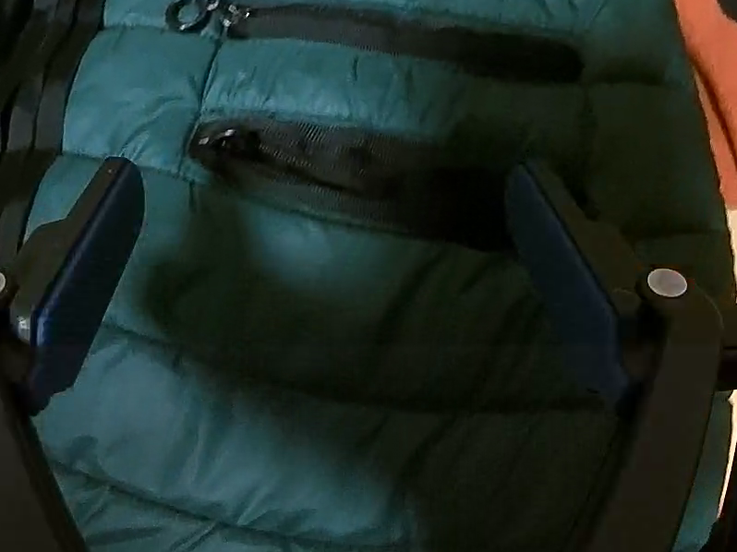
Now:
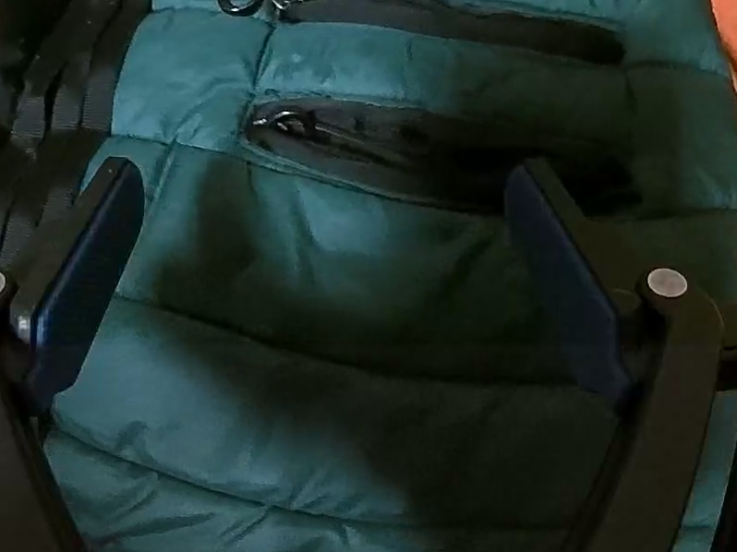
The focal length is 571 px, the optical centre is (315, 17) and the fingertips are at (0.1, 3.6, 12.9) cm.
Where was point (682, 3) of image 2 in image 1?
[647, 12]
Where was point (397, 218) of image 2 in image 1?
[340, 241]
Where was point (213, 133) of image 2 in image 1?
[159, 152]
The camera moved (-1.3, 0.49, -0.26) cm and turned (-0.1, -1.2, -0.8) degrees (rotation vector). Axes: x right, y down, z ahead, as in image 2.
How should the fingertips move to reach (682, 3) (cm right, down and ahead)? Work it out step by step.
Match in image 1: (647, 12)
Lens distortion: too large to triangulate
Depth ≈ 16.3 cm
Right of the camera ≈ 12.3 cm
Down from the camera ≈ -0.5 cm
From the fingertips = (right, down, depth) − fingertips = (12.3, -0.5, 16.3) − (0.1, 3.6, 12.9) = (12.2, -4.1, 3.4) cm
Between the fingers? no
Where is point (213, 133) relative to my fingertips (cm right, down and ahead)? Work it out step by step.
Match in image 1: (159, 152)
Lens distortion: too large to triangulate
Depth ≈ 16.2 cm
Right of the camera ≈ -3.0 cm
Down from the camera ≈ 3.4 cm
From the fingertips = (right, down, depth) − fingertips = (-3.0, 3.4, 16.2) − (0.1, 3.6, 12.9) = (-3.1, -0.2, 3.3) cm
Between the fingers? no
